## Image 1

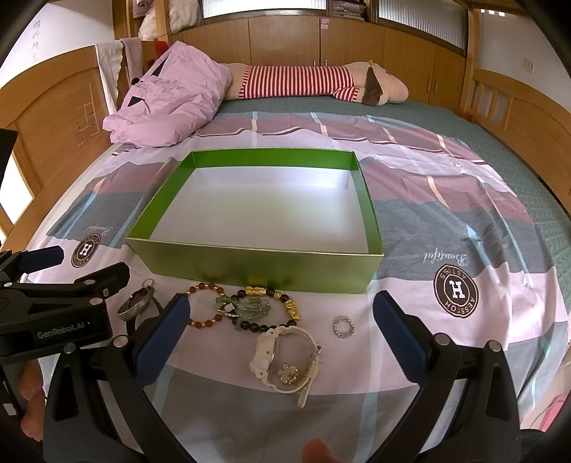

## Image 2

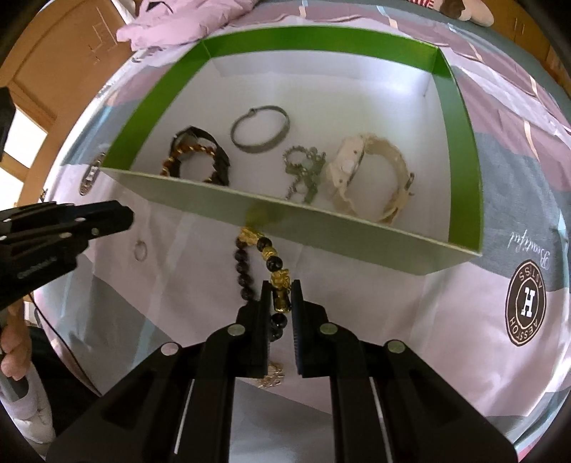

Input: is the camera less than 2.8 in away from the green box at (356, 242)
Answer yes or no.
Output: no
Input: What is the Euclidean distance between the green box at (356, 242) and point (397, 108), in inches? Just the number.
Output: 6.6
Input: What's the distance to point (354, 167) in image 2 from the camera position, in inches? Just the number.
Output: 5.0
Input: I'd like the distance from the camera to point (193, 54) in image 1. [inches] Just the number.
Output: 23.5
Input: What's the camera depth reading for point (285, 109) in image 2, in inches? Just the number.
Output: 7.8
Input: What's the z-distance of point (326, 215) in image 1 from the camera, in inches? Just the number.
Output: 12.5
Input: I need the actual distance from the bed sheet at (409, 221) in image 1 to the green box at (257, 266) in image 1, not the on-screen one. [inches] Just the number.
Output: 9.8
